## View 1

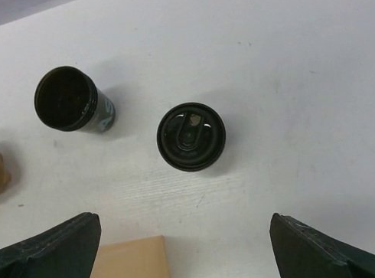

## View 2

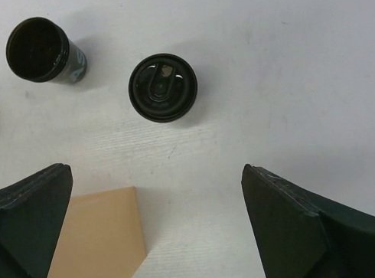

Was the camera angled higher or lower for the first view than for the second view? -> Higher.
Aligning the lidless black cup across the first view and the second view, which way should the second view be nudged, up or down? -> Down.
